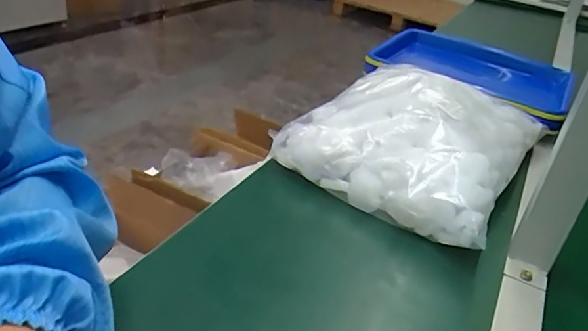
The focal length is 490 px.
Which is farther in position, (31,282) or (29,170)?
(29,170)

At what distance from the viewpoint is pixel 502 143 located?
595 mm

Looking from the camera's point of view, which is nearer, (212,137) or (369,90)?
(369,90)

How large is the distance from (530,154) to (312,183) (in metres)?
0.366

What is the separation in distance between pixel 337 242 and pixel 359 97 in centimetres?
21.7

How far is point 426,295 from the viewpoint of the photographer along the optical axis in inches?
17.95

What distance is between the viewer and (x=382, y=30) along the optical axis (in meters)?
2.270

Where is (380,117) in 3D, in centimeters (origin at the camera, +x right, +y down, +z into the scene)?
(10.6, -5.8, 59.3)

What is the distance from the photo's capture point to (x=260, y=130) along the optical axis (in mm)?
1156

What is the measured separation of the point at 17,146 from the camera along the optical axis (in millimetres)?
309

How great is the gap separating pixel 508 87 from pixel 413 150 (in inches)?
19.63

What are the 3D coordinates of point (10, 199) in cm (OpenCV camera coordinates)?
(-17.5, 2.1, 30.1)

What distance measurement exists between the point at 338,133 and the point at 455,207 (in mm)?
152

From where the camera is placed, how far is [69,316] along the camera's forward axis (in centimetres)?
25.8

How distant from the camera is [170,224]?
0.897 metres

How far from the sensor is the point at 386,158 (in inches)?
21.57

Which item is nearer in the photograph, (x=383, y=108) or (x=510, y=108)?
(x=383, y=108)

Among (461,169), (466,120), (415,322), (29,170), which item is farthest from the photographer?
(466,120)

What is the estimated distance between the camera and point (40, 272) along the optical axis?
24.6 cm

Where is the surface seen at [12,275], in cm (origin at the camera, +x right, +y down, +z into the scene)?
(-13.7, 5.4, 23.8)

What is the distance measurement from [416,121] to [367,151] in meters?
0.073

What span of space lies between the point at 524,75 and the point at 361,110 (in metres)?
0.428

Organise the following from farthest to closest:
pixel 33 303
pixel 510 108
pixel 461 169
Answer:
1. pixel 510 108
2. pixel 461 169
3. pixel 33 303
